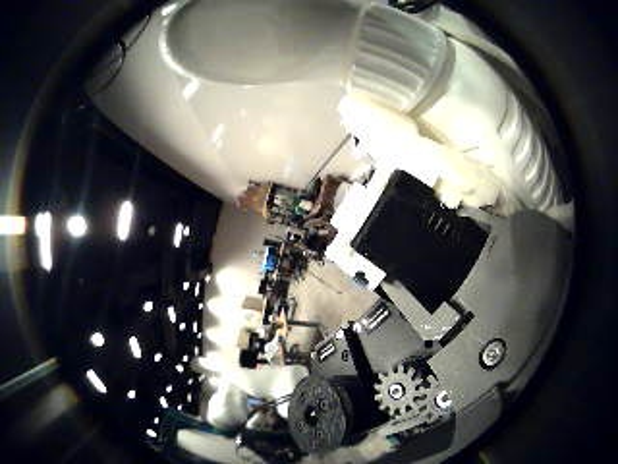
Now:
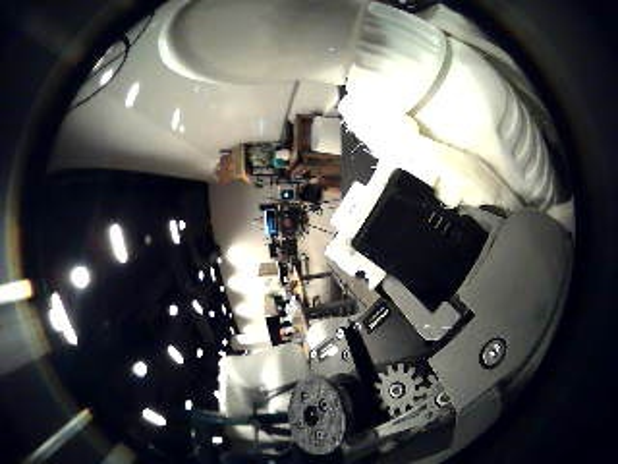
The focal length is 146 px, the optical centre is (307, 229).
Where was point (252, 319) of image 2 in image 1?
[219, 347]
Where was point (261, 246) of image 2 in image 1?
[253, 279]
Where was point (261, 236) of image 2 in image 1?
[256, 269]
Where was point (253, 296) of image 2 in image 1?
[229, 325]
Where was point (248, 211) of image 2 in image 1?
[252, 242]
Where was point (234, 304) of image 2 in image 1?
[207, 326]
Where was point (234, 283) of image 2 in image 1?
[214, 305]
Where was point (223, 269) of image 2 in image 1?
[208, 288]
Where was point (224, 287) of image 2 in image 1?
[203, 305]
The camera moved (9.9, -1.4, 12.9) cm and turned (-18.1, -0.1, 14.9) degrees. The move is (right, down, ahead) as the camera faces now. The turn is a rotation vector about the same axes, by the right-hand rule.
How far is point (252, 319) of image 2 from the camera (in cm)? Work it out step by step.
In image 1: (219, 347)
Lens distortion: too large to triangulate
Depth ~ 655.4 cm
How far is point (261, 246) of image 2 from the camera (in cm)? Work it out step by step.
In image 1: (253, 279)
Lens distortion: small
Without the rotation = (253, 279) rotated by (18.1, 0.1, -14.9) degrees = (265, 243)
Shift in x = 265 - 261 = 4 px, too small to triangulate
Depth ~ 634.2 cm
